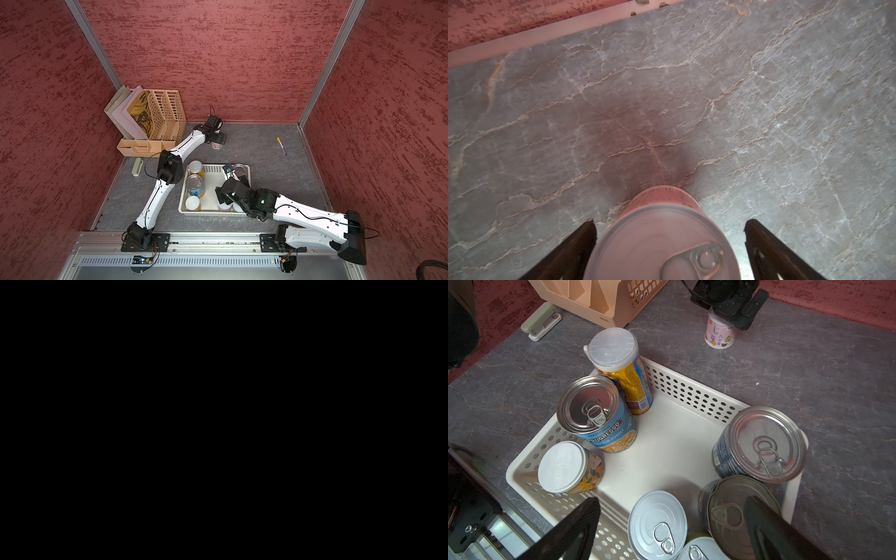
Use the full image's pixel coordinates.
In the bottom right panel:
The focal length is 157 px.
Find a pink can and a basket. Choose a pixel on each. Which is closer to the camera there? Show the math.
Pink can: at (720, 337), depth: about 36.1 cm
Basket: at (690, 389), depth: about 27.1 cm
Depths: 27.1 < 36.1
Closer to the camera: basket
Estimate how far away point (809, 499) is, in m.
0.26
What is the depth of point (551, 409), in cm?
34.7
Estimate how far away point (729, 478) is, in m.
0.17
